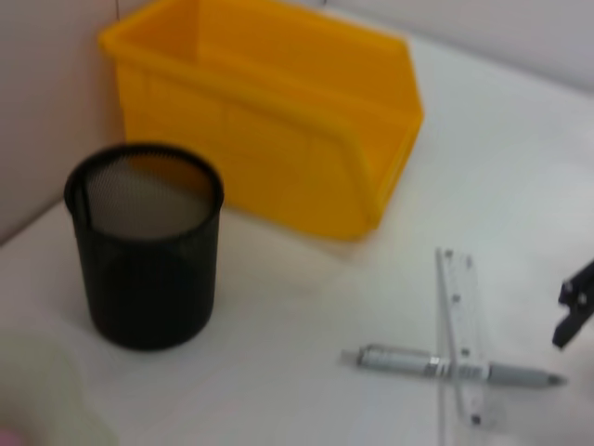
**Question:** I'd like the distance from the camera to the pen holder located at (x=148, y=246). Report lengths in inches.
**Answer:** 11.2 inches from the camera.

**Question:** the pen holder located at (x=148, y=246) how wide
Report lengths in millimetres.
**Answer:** Approximately 74 millimetres.

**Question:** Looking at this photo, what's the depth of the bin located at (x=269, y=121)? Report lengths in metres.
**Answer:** The depth is 0.377 metres.

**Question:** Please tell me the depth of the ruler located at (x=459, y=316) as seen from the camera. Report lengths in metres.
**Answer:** Depth: 0.404 metres.

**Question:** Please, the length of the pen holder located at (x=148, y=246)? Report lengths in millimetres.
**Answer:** It's about 125 millimetres long.

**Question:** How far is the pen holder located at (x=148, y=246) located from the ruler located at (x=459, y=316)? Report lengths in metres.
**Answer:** My estimate is 0.232 metres.

